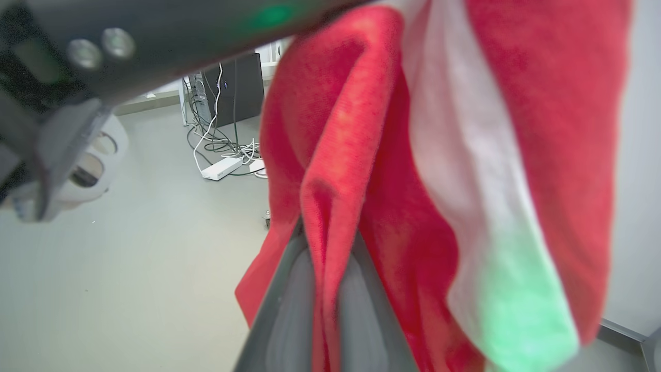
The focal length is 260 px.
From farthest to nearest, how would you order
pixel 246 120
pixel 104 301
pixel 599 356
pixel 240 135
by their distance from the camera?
1. pixel 246 120
2. pixel 240 135
3. pixel 104 301
4. pixel 599 356

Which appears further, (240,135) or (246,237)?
(240,135)

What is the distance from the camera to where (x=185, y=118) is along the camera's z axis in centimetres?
191.6

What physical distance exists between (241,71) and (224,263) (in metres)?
1.493

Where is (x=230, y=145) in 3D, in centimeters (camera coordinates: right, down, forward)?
(-59.9, -23.9, 155.7)

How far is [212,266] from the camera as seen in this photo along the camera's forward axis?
2.474ft

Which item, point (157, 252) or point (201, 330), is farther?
point (157, 252)

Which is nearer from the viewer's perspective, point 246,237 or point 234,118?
point 246,237

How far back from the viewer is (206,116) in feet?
5.764

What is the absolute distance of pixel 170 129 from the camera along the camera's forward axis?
5.891 feet

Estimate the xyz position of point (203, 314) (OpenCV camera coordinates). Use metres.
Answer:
(-0.311, 0.325, 0.624)

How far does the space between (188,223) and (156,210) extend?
0.183 m

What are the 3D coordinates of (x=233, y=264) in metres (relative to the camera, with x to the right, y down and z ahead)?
(-0.286, 0.242, 0.765)

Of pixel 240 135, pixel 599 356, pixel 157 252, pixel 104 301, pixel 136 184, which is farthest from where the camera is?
pixel 240 135

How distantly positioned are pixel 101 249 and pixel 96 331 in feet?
1.085

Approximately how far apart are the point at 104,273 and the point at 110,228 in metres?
0.237

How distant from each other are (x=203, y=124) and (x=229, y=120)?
183 millimetres

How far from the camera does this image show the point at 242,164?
1.342 metres

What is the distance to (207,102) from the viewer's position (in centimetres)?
167.8

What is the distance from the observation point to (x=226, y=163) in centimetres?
130.3

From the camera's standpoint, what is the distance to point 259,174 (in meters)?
1.251

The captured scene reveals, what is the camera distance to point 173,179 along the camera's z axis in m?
1.205

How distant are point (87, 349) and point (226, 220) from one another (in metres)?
0.498
